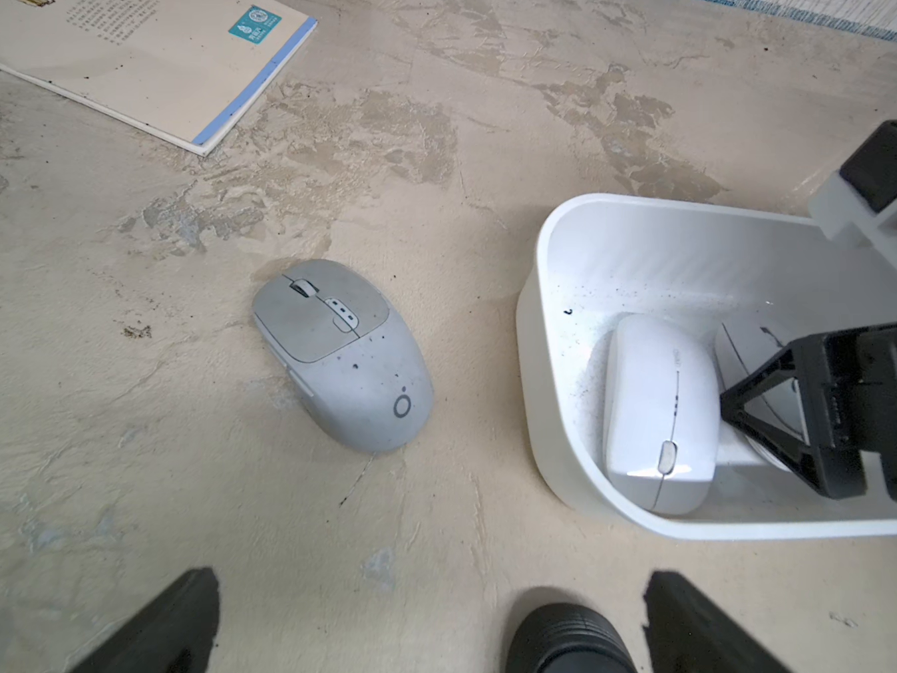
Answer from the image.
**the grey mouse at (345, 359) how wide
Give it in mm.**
60mm

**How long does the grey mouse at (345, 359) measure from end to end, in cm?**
10.7cm

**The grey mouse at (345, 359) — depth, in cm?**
20.5cm

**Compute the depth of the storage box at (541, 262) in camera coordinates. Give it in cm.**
21.4cm

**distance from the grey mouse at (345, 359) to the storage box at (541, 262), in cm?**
10.2cm

